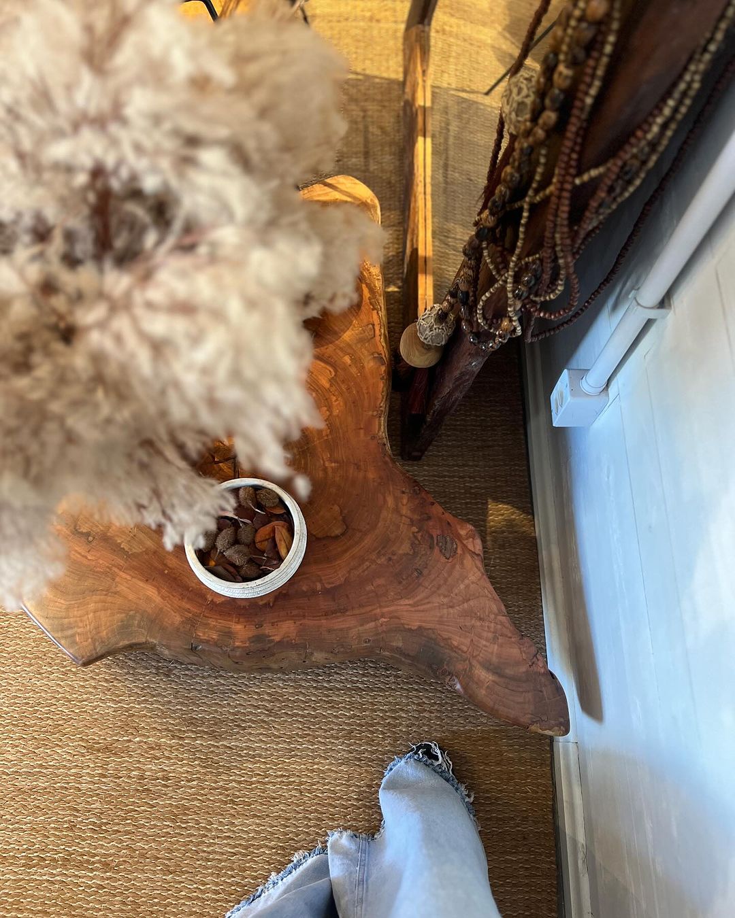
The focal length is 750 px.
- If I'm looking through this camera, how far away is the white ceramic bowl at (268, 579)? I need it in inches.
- Roughly 31.0 inches.
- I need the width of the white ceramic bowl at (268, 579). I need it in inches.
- That'd be about 4.9 inches.
